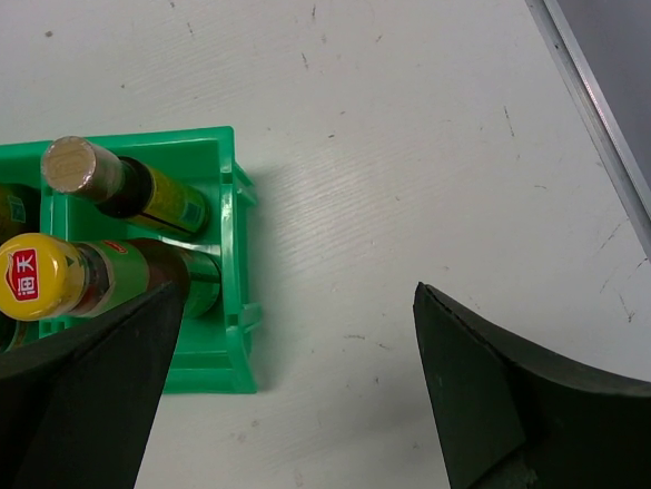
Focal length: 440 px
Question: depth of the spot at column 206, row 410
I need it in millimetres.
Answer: 337 millimetres.

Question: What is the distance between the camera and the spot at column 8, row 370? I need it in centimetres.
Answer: 7.3 centimetres.

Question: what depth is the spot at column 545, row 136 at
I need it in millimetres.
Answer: 347 millimetres.

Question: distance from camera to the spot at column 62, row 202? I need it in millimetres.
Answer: 278 millimetres.

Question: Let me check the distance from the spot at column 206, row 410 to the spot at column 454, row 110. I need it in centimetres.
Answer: 30.9 centimetres.

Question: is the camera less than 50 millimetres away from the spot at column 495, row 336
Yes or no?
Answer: No.

